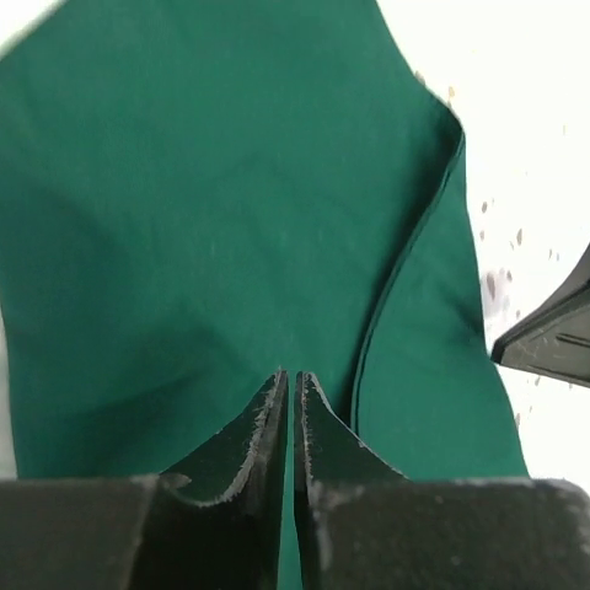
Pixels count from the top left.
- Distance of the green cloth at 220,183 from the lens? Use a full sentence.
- The distance from the camera to the green cloth at 220,183 comes out to 19.7 cm.
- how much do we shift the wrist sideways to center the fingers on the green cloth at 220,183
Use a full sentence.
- The left/right displacement of the green cloth at 220,183 relative to the tool tip is 3.2 cm left.
